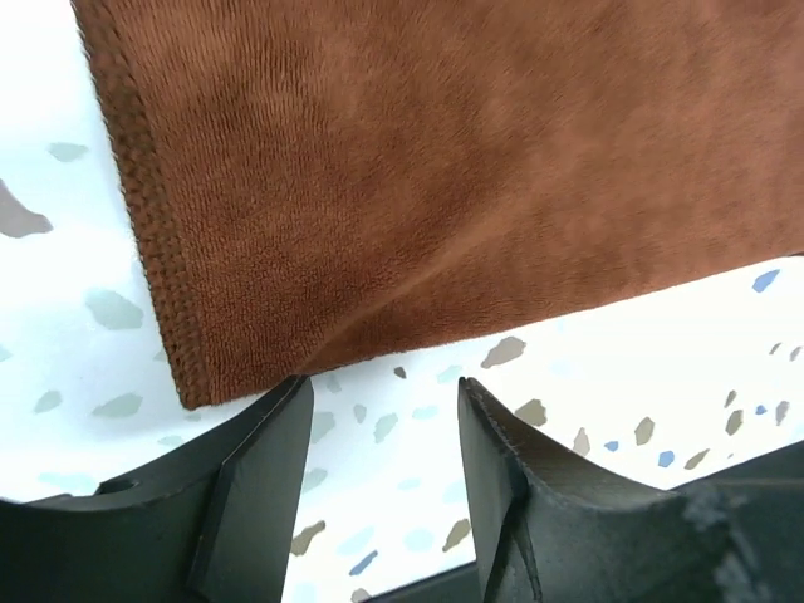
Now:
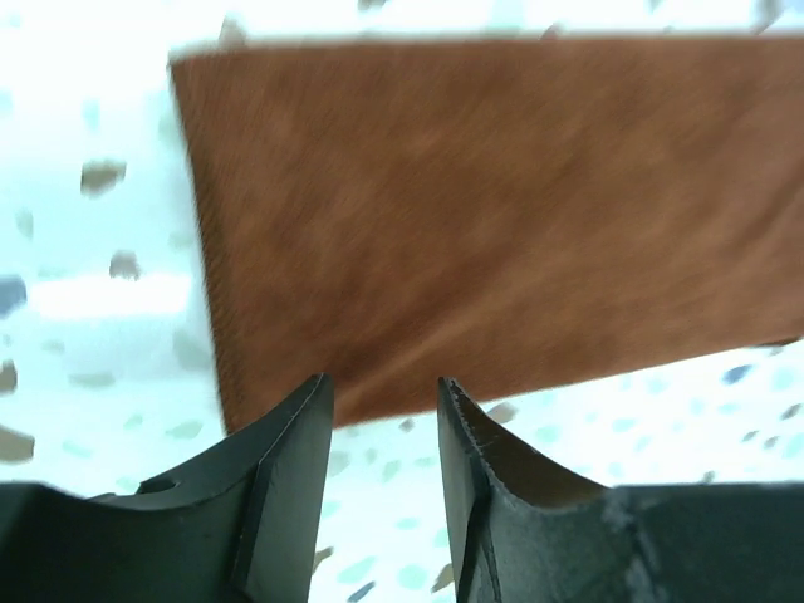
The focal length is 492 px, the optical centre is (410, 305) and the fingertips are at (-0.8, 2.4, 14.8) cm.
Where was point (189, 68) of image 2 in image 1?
out of view
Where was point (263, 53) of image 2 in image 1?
out of view
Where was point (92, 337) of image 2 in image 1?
out of view
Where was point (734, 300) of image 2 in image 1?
[782, 198]
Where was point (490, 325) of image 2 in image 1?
[509, 235]
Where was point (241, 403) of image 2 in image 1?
[200, 377]
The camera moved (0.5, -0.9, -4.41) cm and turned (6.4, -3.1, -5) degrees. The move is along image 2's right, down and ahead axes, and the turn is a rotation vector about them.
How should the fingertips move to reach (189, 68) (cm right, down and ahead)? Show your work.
Match in image 1: out of view, so can't triangulate
Estimated depth ≈ 15.3 cm
Right of the camera ≈ -7.0 cm
Down from the camera ≈ -7.5 cm
From the fingertips = (right, down, depth) - fingertips = (-7.0, -7.5, 15.3) - (-0.8, 2.4, 14.8) = (-6.2, -9.9, 0.5) cm
Is that point where the fingertips would close? no
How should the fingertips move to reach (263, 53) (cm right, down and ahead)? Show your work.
Match in image 1: out of view, so can't triangulate
Estimated depth ≈ 15.7 cm
Right of the camera ≈ -4.8 cm
Down from the camera ≈ -8.2 cm
From the fingertips = (right, down, depth) - fingertips = (-4.8, -8.2, 15.7) - (-0.8, 2.4, 14.8) = (-4.0, -10.6, 0.9) cm
Is that point where the fingertips would close? no
